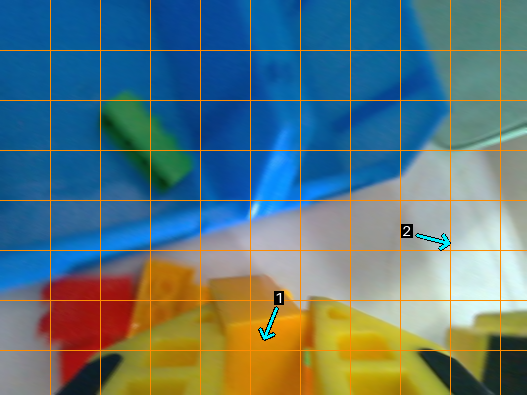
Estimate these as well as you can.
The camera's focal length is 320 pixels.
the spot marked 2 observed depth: 15.5 inches
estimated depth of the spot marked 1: 3.0 inches
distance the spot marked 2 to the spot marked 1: 15.4 inches
